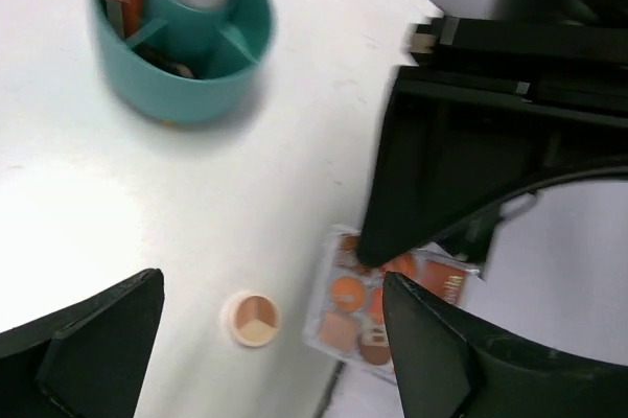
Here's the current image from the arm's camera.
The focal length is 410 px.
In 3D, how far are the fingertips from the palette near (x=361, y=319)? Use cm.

7.3 centimeters away.

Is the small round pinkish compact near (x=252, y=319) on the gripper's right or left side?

For the small round pinkish compact near (x=252, y=319), it's left.

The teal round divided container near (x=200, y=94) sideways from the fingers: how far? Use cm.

It's 6.7 centimeters to the left.

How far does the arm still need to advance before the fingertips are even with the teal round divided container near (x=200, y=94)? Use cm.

Still 21.8 centimeters.

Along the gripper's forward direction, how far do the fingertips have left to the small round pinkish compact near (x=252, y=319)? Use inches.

Something like 3.7 inches.

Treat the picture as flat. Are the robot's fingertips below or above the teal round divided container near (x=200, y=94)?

In the picture, the robot's fingertips are below the teal round divided container near (x=200, y=94).

